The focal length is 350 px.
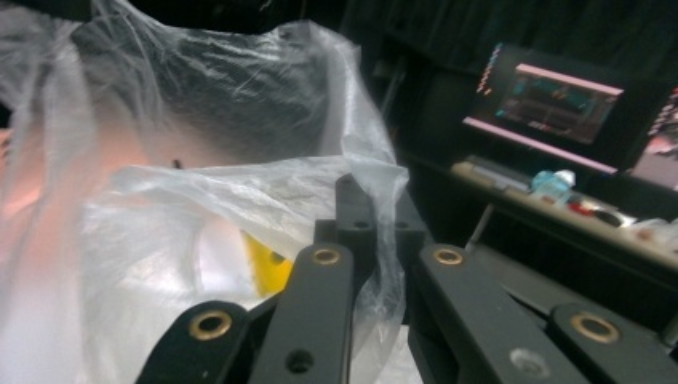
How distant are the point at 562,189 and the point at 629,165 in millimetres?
353

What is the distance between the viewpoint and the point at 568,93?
133.3 centimetres

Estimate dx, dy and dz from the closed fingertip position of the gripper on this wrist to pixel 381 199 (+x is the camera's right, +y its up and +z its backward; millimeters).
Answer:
(3, 4, 15)

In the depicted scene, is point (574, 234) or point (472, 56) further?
point (472, 56)

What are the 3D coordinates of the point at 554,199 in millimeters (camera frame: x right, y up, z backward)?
(708, -24, -1135)

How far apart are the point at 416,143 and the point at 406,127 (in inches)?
4.72

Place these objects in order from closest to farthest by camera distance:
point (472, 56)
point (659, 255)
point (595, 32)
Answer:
point (659, 255)
point (595, 32)
point (472, 56)

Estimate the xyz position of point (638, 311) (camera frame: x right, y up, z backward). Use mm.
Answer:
(1141, -454, -1312)

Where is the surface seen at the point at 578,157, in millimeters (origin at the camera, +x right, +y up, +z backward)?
(928, 132, -1336)

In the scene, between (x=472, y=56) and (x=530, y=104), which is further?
(x=472, y=56)

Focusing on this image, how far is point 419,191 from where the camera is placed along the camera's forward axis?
71.95 inches

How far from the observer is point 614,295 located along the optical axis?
4.444ft

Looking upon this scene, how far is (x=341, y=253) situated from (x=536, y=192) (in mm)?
1285

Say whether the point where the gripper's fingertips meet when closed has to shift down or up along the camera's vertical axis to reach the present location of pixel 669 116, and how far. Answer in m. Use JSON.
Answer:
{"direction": "up", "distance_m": 0.266}

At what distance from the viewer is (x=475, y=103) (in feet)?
4.956

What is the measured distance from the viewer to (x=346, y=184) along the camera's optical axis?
115 millimetres

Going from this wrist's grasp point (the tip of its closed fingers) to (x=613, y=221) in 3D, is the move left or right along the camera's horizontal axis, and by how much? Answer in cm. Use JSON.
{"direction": "right", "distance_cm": 85.1}

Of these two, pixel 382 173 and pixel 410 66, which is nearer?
pixel 382 173

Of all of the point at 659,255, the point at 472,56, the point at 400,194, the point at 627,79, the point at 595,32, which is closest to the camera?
the point at 400,194

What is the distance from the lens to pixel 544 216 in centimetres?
99.1

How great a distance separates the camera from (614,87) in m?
1.262

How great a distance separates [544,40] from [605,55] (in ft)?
0.832

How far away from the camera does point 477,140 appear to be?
1.684 metres

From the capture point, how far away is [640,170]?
123.2 cm

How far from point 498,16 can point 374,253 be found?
79.02 inches

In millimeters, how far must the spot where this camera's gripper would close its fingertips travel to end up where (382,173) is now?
14

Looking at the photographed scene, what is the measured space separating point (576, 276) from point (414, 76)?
50.10 inches
